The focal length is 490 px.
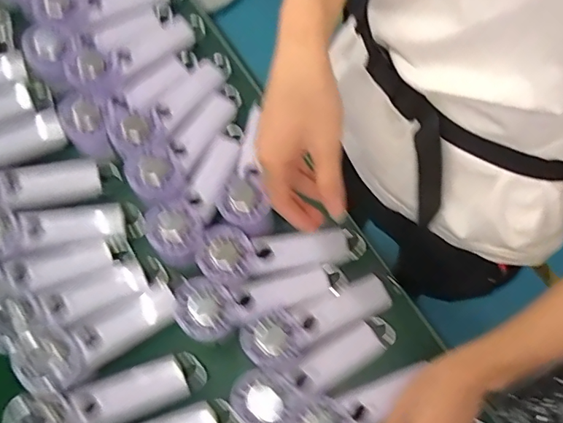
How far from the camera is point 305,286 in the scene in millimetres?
587

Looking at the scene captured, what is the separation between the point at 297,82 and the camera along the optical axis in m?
0.36

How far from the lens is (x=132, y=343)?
0.59m

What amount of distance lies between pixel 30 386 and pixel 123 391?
90mm

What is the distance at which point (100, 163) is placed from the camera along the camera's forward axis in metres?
0.69

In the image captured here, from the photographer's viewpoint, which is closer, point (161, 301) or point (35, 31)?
point (161, 301)

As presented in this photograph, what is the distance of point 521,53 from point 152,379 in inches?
19.32

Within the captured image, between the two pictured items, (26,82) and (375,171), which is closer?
(375,171)

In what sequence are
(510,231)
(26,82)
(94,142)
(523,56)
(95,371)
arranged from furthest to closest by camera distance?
1. (26,82)
2. (94,142)
3. (95,371)
4. (510,231)
5. (523,56)

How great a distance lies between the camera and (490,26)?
0.30 m

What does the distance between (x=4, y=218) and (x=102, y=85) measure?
20.1 cm

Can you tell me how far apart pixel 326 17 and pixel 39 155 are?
485 mm

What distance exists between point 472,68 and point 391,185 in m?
0.15

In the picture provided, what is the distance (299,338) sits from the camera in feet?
1.79

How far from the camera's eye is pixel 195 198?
62.8 cm

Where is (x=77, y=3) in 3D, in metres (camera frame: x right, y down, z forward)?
(-0.273, -0.282, 0.748)

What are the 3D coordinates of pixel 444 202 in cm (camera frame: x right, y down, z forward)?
(14.5, -0.7, 42.2)

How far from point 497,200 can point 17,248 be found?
0.54 metres

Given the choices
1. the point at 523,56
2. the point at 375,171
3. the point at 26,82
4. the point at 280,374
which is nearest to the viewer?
the point at 523,56

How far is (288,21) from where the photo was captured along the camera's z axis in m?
0.36

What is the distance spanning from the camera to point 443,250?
2.517 ft

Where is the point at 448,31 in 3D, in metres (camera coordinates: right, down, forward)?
(0.115, -0.121, 0.333)

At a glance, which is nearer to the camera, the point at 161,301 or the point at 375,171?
the point at 375,171
